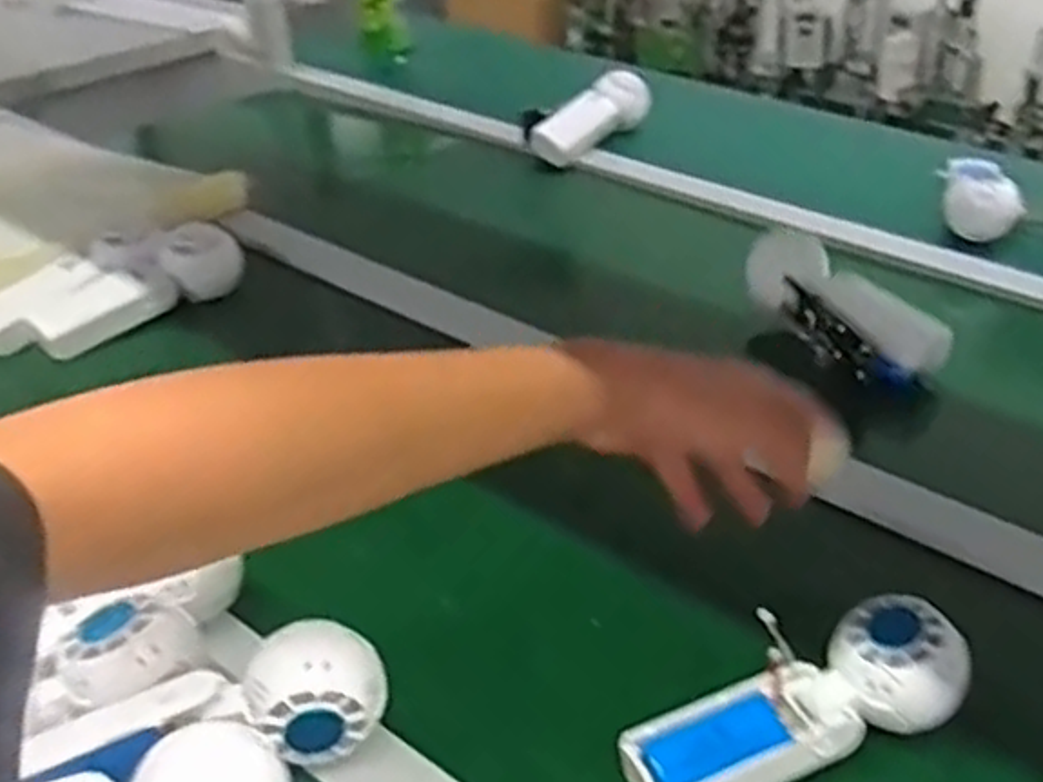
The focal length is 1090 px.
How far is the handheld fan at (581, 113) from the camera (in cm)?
122.1
